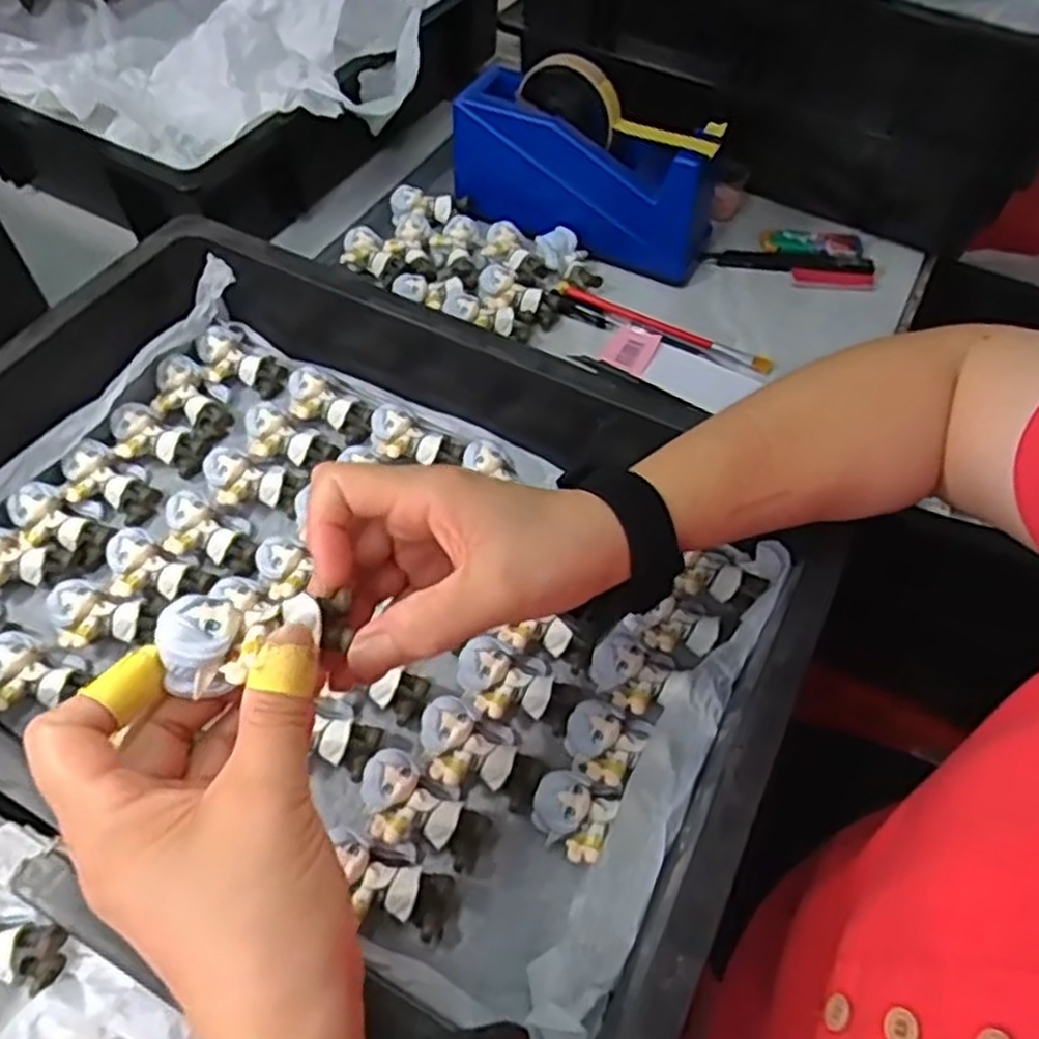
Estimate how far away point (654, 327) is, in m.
0.580
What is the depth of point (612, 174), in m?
0.581
